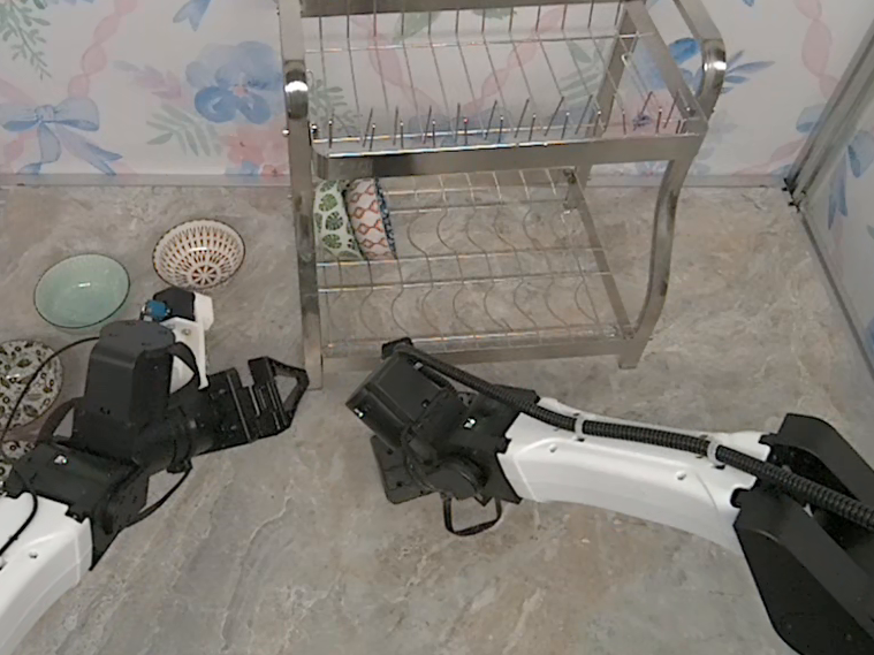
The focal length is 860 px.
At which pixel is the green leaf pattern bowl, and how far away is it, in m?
(334, 237), 1.034 m
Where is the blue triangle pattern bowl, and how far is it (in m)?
(363, 198), 1.037 m
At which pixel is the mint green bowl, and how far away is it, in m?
(82, 291), 1.074 m
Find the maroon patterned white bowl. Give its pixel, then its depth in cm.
(200, 252), 112.8 cm
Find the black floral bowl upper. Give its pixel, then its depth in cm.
(6, 385), 100.2 cm
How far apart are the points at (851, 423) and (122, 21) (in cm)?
99.3
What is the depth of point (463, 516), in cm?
92.0
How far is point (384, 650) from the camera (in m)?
0.83
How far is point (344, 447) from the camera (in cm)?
97.0
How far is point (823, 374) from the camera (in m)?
1.03
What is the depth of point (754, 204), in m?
1.21
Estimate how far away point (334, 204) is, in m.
1.03
